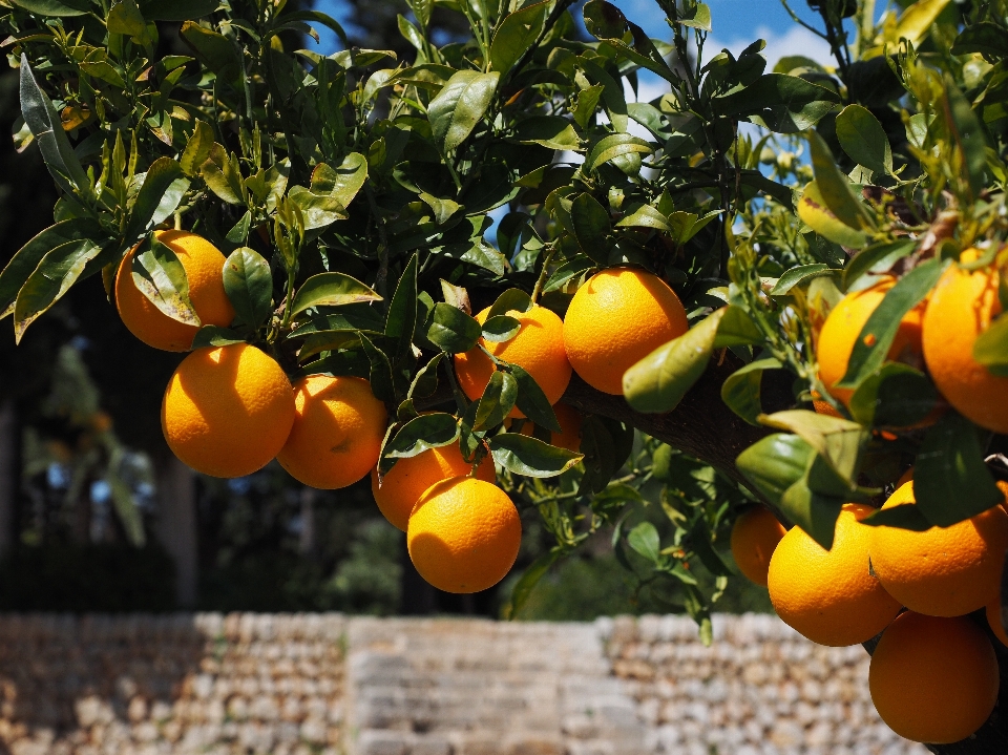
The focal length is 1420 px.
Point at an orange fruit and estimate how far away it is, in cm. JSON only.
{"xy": [831, 584], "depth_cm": 80.7}
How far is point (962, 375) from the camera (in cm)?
66.4
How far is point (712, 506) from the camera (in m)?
1.209
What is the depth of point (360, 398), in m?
0.879
